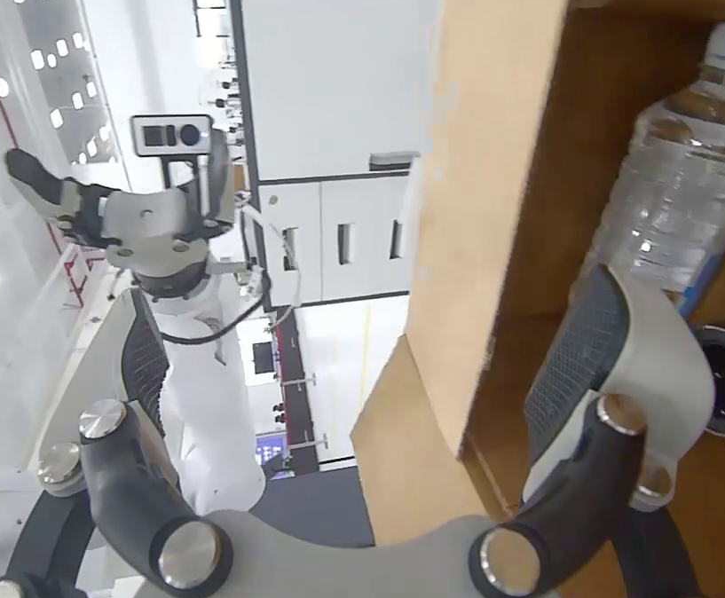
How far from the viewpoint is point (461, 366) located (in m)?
0.242

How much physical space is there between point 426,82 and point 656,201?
2.281 feet

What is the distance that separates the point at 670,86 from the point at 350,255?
0.824 m

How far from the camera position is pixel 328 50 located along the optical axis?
743mm

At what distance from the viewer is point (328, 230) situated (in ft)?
3.226

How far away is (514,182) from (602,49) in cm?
14.3

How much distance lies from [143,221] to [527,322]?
29.9cm

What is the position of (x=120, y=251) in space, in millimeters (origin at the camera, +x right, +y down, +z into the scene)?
(-176, -30, 305)

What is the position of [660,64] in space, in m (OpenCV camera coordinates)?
(0.180, -0.138, 0.241)

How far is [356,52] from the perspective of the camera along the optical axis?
0.756 metres

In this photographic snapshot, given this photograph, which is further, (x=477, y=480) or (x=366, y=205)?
(x=366, y=205)

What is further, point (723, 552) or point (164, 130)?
point (164, 130)

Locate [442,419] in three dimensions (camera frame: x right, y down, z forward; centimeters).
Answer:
(4.7, 7.5, 27.5)

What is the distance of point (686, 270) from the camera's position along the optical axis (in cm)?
24.0

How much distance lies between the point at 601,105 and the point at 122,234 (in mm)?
327

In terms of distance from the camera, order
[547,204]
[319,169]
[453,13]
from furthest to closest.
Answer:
[319,169]
[547,204]
[453,13]

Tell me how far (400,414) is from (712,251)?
0.217 m

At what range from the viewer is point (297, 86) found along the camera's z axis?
2.527 feet

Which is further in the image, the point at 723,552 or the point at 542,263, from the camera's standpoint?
the point at 542,263

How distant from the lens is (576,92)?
0.816 ft

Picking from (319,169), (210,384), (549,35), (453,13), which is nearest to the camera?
(549,35)

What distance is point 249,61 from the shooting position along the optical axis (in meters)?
0.718

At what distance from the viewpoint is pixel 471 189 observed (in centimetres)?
20.3
